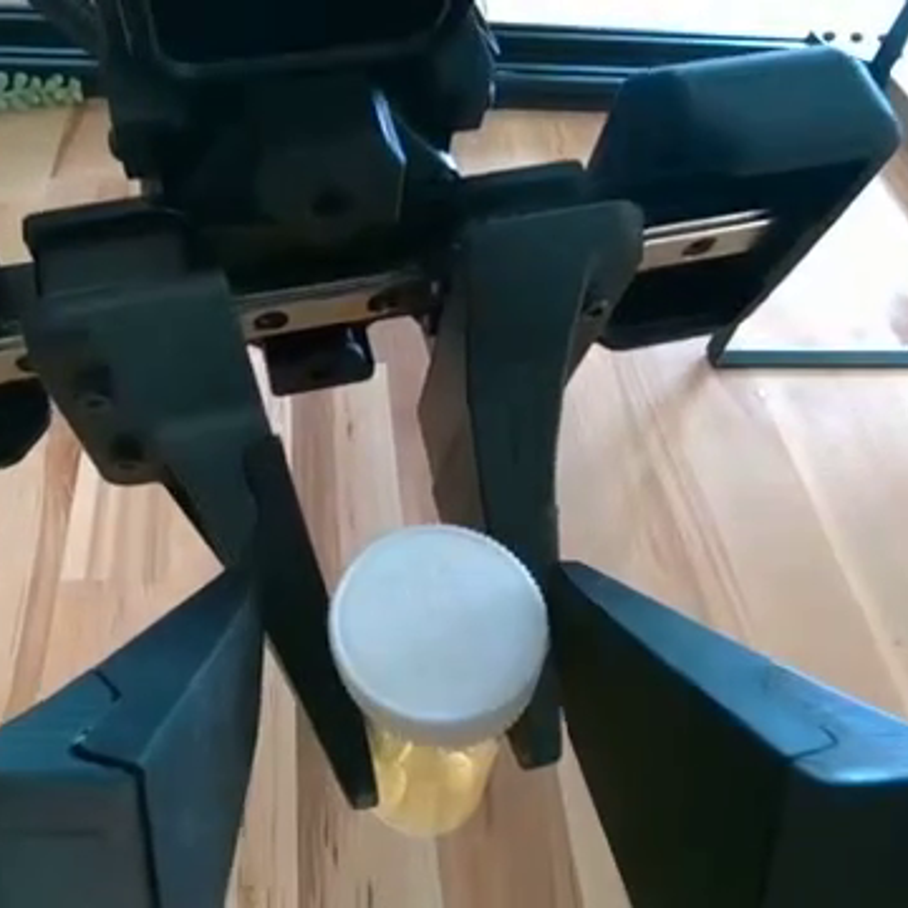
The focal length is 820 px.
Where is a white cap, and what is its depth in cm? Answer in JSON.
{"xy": [440, 616], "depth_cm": 9.9}
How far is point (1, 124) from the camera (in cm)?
47.1
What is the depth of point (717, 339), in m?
0.394
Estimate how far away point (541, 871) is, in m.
0.253
